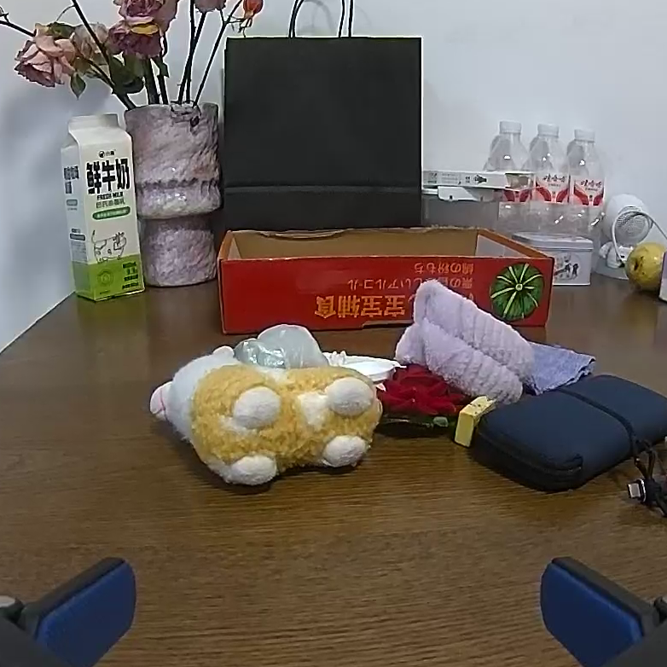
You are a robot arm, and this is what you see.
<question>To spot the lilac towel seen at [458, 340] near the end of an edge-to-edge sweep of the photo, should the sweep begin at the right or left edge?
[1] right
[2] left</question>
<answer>[2] left</answer>
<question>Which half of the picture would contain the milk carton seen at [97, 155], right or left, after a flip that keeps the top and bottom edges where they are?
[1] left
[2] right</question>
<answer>[2] right</answer>
